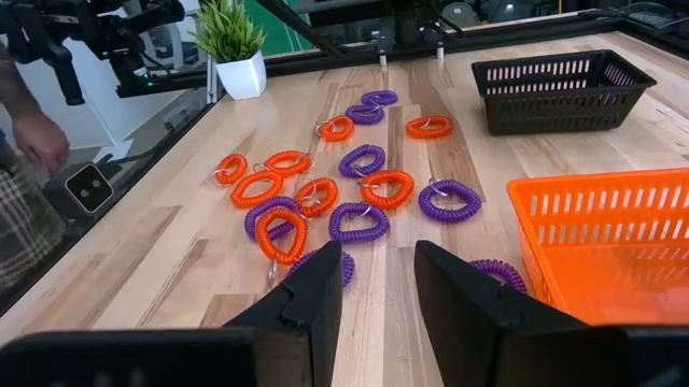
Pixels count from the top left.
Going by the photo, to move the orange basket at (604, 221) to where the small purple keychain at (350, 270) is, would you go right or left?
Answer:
Left.
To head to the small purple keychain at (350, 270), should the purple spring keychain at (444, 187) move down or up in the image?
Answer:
Down.
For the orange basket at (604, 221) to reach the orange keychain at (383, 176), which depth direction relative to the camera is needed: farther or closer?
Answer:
Farther.
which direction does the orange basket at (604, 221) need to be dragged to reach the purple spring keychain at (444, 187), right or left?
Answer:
Left.
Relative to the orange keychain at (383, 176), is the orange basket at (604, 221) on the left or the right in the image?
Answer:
Right.
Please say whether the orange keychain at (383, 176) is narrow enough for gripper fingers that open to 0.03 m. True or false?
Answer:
False.
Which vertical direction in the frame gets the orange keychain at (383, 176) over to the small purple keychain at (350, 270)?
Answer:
Down.
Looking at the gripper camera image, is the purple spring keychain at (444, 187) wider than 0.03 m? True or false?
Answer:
True.
